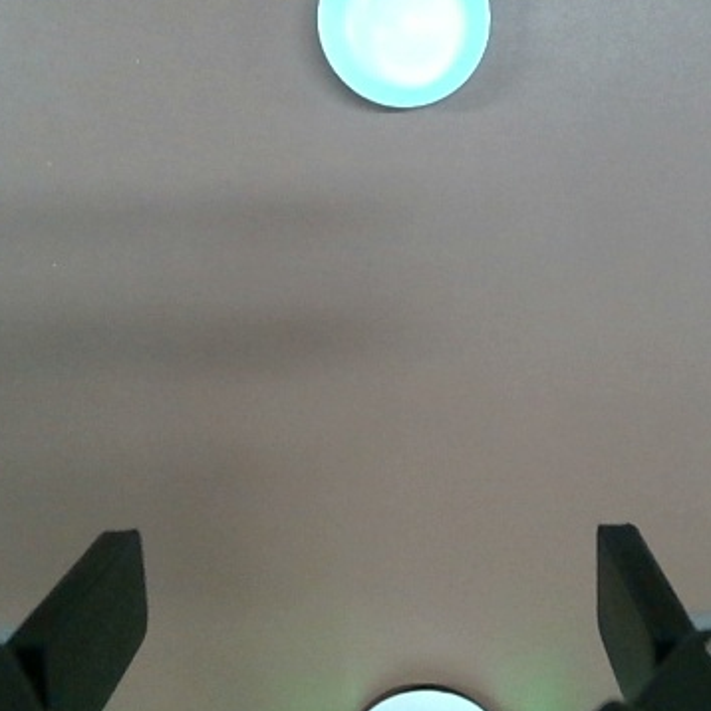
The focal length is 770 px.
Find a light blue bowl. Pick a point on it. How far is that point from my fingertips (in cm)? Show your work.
Where the fingertips would meet: at (371, 539), depth ≈ 16.4 cm
Light blue bowl: at (402, 16), depth ≈ 57.2 cm
Ahead = object depth - fingertip depth = 57.2 - 16.4 = 40.8 cm
Right of the fingertips ≈ -0.4 cm
Down from the fingertips ≈ -24.0 cm
Straight-line distance = √(ahead² + right² + down²) = √(40.8² + (-0.4)² + (-24.0)²) = 47.3 cm
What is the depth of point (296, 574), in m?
0.673
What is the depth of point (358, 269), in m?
0.614
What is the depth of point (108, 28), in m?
0.575
